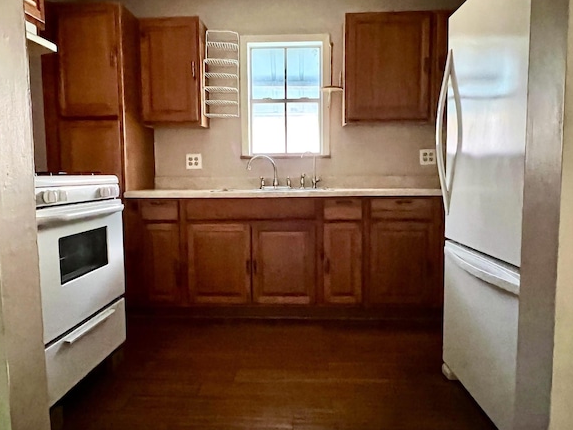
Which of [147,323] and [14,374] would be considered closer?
[14,374]

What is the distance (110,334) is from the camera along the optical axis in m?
2.06

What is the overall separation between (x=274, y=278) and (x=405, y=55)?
5.81 ft

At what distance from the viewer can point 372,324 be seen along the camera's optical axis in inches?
111

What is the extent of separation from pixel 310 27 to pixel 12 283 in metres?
3.04

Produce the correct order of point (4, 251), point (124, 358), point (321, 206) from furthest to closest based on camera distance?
point (321, 206) → point (124, 358) → point (4, 251)

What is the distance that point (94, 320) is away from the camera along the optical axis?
6.18 feet

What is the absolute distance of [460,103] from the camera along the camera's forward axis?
1774 mm

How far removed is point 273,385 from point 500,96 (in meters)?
1.53

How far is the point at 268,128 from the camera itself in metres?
3.38

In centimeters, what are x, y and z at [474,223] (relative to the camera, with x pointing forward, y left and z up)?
(168, -74, -3)

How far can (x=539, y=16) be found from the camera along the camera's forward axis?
0.75 metres

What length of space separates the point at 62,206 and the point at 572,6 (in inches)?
67.4

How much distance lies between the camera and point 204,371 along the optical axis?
2141mm

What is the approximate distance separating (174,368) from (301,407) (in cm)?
74

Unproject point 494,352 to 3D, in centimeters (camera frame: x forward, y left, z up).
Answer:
(154, -74, -49)

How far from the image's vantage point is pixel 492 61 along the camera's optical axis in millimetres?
1506

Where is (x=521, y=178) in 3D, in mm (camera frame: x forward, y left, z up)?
(1312, -724, 113)

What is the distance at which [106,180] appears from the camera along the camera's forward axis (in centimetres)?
211

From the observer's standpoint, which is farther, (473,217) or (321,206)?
(321,206)

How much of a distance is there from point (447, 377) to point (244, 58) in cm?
258

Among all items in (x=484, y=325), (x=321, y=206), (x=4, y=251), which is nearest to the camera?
(x=4, y=251)

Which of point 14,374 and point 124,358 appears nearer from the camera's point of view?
point 14,374
